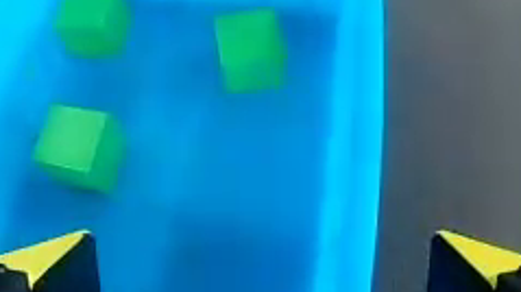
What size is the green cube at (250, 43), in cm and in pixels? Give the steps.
True span ≈ 3.9 cm
Opposite edges: (246, 11), (258, 90)
Span in pixels = √((258 - 246)² + (90 - 11)²) = 80 px
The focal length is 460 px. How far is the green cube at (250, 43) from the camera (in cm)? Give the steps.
Distance from the camera = focal length · true span / span in pixels = 460 · 3.9 / 80 = 22.4 cm
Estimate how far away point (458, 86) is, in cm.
24.1
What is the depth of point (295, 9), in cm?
25.6
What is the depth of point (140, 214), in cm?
19.8
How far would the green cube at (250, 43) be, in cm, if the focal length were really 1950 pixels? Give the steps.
Distance from the camera = focal length · true span / span in pixels = 1950 · 3.9 / 80 = 95.1 cm
